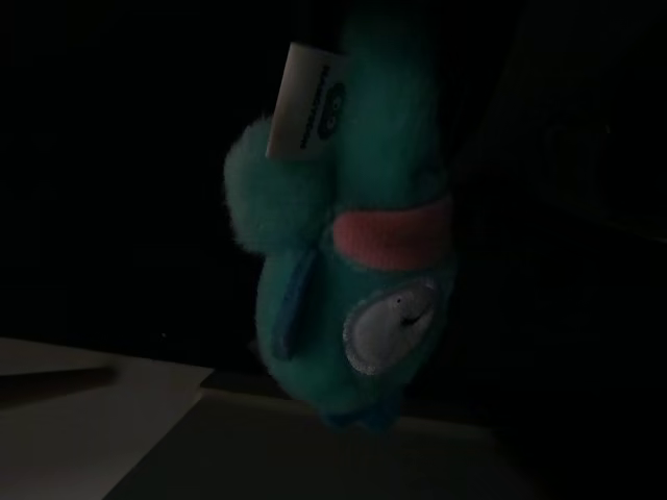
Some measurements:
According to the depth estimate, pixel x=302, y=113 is 71 millimetres from the camera.
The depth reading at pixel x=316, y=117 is 73 millimetres.
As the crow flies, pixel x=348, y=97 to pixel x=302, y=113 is 10 millimetres.
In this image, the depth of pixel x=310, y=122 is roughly 73 millimetres.
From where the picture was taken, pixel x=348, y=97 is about 74 millimetres away.
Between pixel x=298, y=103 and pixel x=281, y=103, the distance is 3 millimetres.
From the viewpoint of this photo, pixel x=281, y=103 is 69 millimetres away.
